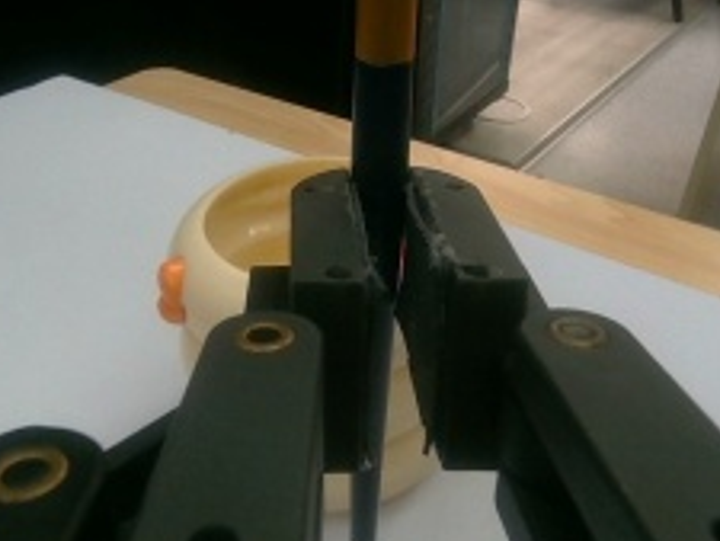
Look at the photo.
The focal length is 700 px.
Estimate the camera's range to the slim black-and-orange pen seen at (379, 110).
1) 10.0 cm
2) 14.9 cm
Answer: 1
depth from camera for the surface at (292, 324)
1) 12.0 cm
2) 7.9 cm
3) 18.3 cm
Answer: 2
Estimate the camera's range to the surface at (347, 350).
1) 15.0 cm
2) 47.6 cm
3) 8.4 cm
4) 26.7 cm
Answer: 3
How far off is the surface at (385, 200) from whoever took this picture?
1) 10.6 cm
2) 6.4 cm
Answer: 1
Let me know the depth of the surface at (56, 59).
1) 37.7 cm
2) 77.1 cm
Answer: 2
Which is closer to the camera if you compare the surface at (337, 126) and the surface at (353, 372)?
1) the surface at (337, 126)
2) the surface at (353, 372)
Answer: 2
